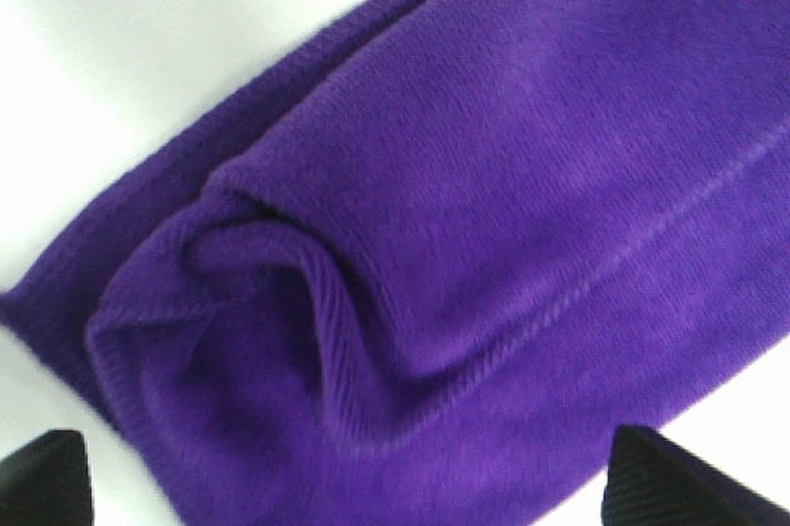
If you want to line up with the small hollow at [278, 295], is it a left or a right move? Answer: My answer: left.
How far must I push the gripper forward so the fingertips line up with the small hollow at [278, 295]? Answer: Approx. 64 millimeters.
